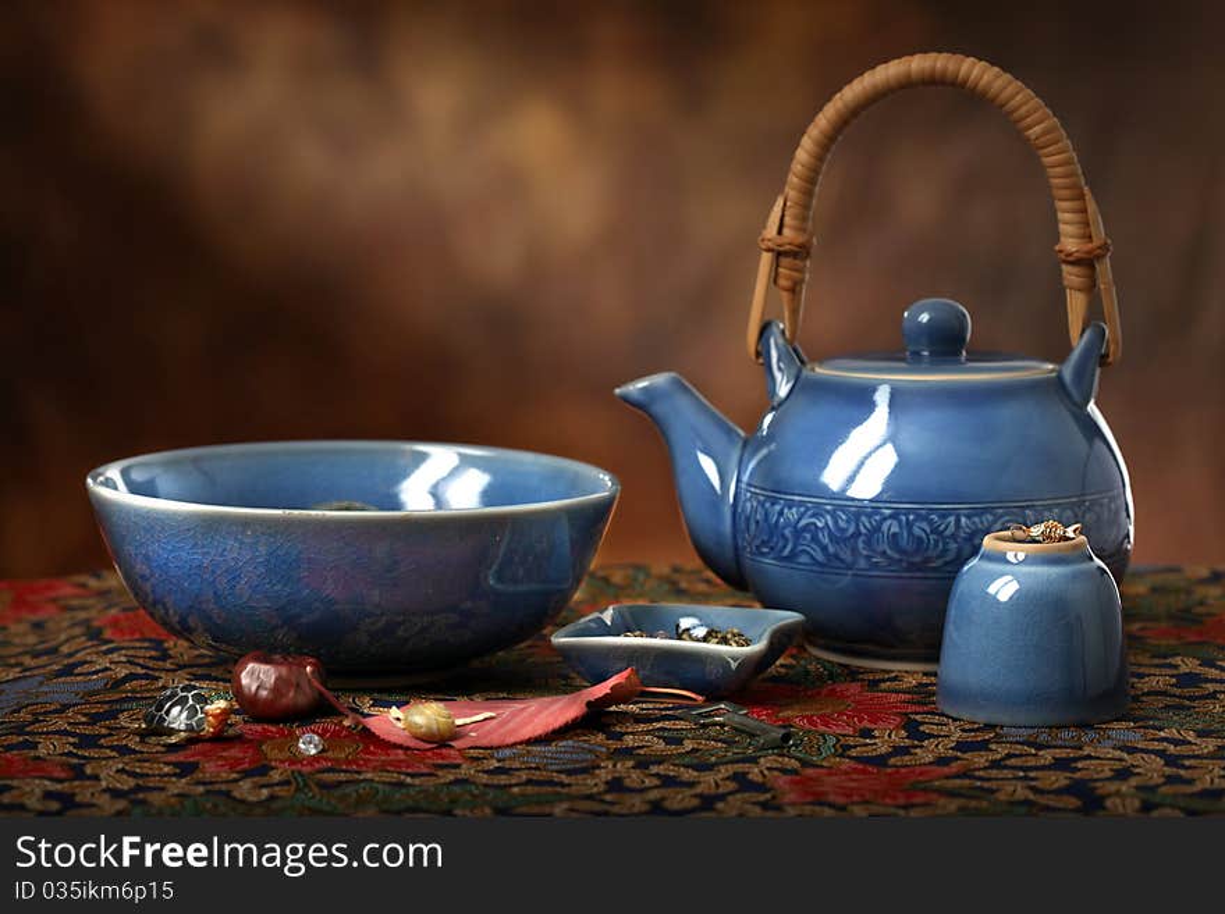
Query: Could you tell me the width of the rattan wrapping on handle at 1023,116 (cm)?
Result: 11.8
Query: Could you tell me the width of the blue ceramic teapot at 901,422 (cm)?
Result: 20.6
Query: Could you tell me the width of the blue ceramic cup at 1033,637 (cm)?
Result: 6.2
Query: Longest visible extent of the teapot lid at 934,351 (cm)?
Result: 9.1
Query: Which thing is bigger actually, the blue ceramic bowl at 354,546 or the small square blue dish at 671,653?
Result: blue ceramic bowl
